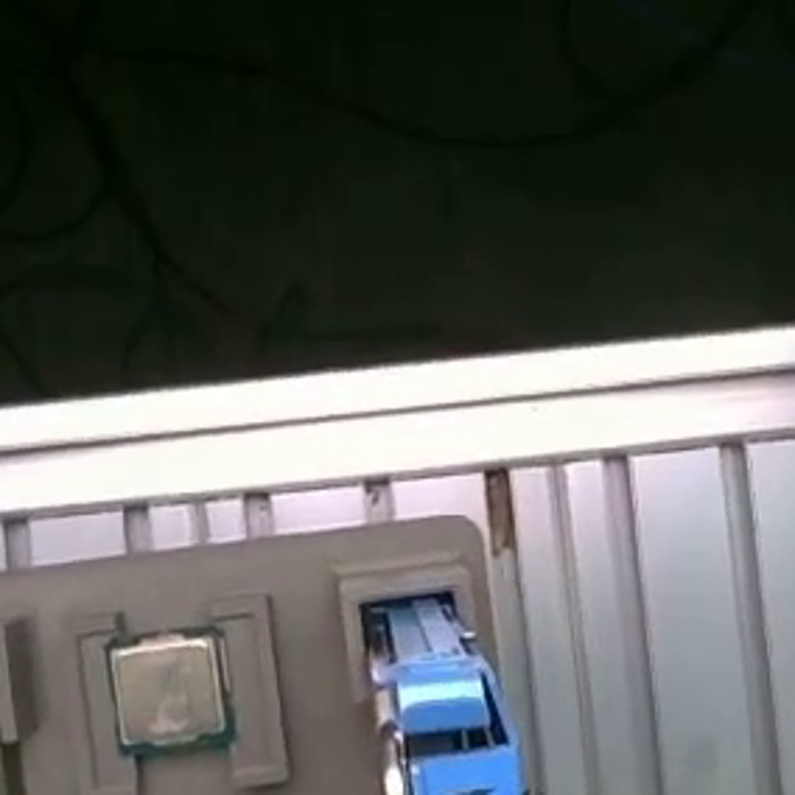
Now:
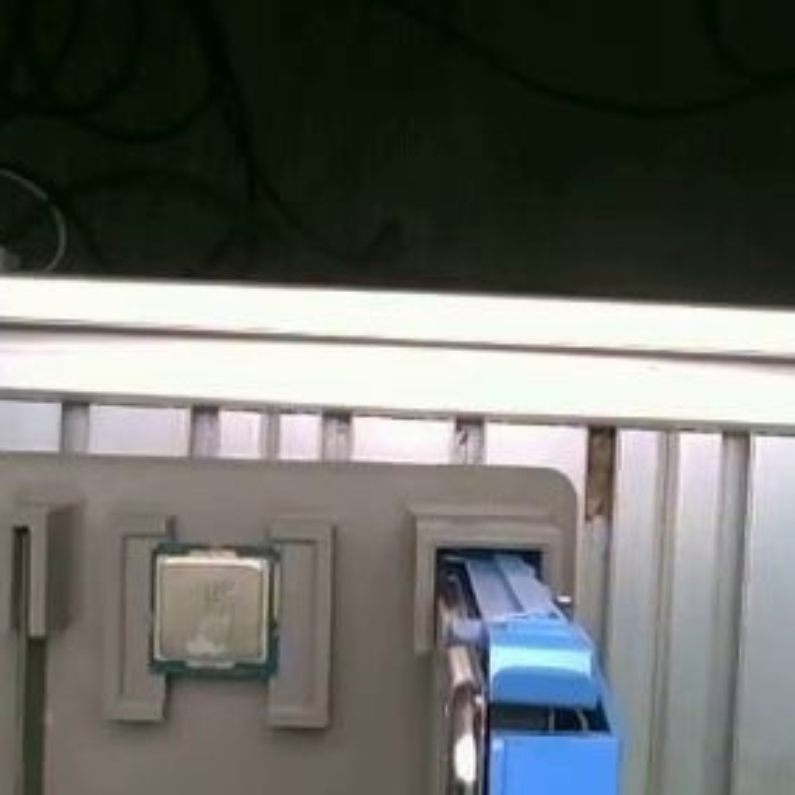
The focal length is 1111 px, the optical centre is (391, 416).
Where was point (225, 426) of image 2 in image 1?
[156, 521]
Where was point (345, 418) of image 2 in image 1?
[264, 497]
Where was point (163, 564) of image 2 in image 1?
[118, 656]
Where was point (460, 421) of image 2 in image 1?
[368, 483]
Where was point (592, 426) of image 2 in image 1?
[486, 470]
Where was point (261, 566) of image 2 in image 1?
[207, 644]
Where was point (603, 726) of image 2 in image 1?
[504, 739]
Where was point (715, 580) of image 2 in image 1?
[617, 591]
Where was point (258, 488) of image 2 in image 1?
[195, 573]
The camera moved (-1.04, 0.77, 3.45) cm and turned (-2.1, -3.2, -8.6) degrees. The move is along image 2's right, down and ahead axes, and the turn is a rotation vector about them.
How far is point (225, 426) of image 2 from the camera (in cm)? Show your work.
Match in image 1: (156, 521)
Lens distortion: small
Without the rotation = (156, 521) rotated by (2.1, 3.2, 8.6) degrees = (211, 448)
Shift in y = 448 - 426 = 22 px
Pixels from centre = 448 - 416 = 32 px
Depth = (focal length * move down - pixels from centre * move ahead) / shift = (1111 * 0.77 - 32 * 3.45) / 22 = (855.47 - 110.4) / 22 = 745.07 / 22 = 33.9 cm
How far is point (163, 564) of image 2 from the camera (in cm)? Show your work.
Match in image 1: (118, 656)
Lens distortion: small
Without the rotation = (118, 656) rotated by (2.1, 3.2, 8.6) degrees = (155, 573)
Shift in y = 573 - 564 = 9 px, too small to triangulate
Depth ≈ 31.6 cm
